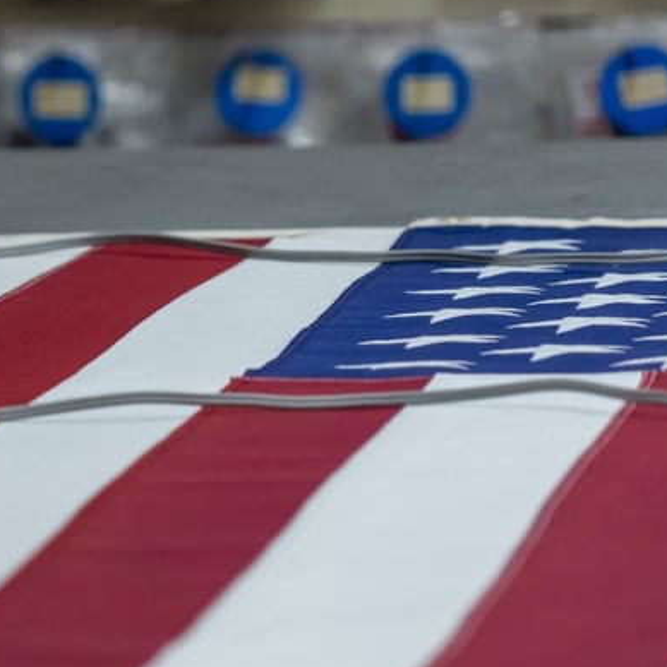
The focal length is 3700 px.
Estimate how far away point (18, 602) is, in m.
1.034
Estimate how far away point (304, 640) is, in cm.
99.1
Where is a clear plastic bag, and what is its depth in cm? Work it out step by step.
Position in the image: (439, 83)
Edge pixels: (343, 91), (532, 76)
Size in pixels = √((532 - 343)² + (91 - 76)²) = 190 px
Physical size ≈ 12.0 cm
Depth = focal length × physical size / size in pixels = 3700 × 12.0 / 190 = 233.7 cm
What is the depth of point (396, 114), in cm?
230.9
